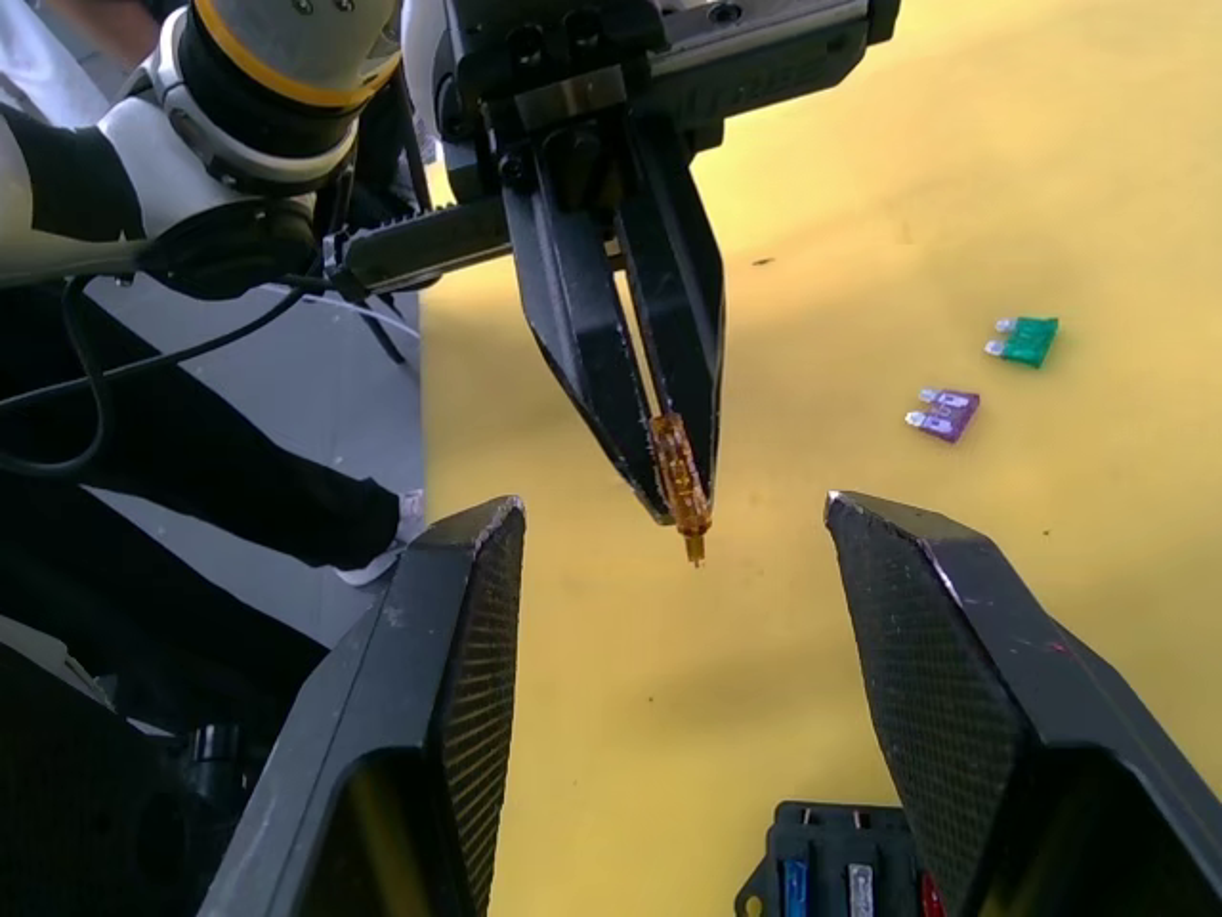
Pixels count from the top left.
Operator: Please state how far the purple fuse at [948, 413] has to travel left/right, up/down and forward/back, in directions relative to the camera, to get to the green fuse at [1026, 341].
Robot: 2.8 cm to the right / 2.4 cm up / 0.4 cm forward
Operator: Quick one: the green fuse at [1026, 341] narrower than 3 cm?
Robot: yep
Operator: Would the purple fuse at [948, 413] be narrow enough to fit between fingers spread 0.7 cm apart?
Robot: nope
